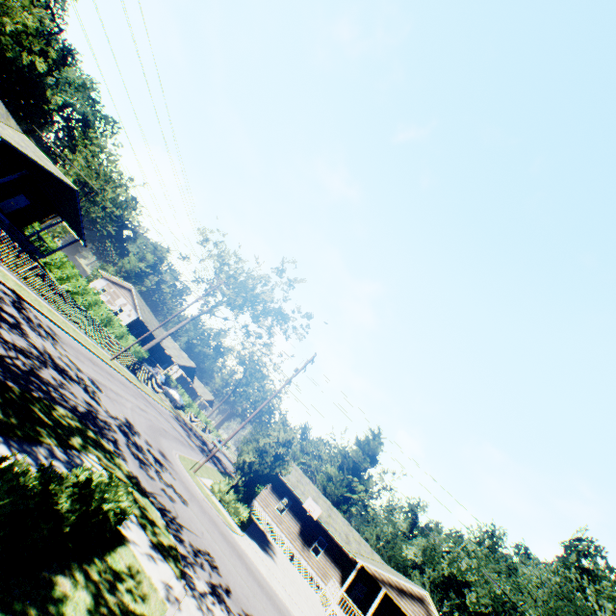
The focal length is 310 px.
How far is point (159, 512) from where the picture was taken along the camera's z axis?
9.98 m

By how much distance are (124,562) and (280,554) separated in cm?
2746

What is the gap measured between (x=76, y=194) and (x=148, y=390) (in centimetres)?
1997

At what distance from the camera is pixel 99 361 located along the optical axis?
21438 millimetres

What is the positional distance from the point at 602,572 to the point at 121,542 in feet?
126

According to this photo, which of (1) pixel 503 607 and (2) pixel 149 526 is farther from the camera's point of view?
(1) pixel 503 607

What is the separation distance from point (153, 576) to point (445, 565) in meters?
57.9

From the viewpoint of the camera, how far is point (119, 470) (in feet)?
32.0

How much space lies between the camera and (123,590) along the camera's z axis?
587 centimetres

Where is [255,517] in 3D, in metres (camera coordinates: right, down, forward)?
(-5.57, 22.22, 32.69)

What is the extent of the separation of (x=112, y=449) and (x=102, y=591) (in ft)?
19.5

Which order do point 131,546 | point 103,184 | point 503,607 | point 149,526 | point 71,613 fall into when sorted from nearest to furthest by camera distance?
point 71,613 → point 131,546 → point 149,526 → point 503,607 → point 103,184

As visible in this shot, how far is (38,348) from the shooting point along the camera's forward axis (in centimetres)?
1202

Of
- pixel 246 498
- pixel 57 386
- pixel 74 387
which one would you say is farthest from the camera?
pixel 246 498

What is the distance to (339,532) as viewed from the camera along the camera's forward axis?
31.3 metres

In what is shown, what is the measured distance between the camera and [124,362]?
99.8 ft

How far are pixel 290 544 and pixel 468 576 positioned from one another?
1403 inches

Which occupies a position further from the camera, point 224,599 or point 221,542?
point 221,542

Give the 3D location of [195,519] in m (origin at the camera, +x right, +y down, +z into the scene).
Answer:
(-4.86, 9.15, 13.34)

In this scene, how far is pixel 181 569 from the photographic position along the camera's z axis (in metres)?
8.34

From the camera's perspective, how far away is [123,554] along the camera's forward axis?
664 centimetres

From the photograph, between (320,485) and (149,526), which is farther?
(320,485)

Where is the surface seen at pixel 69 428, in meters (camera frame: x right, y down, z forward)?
(-6.81, 3.45, 8.80)
